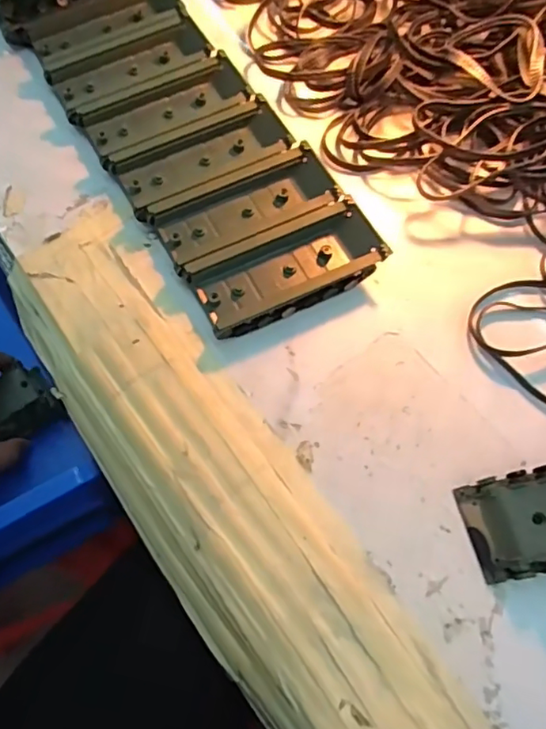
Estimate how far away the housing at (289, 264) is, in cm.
29.8
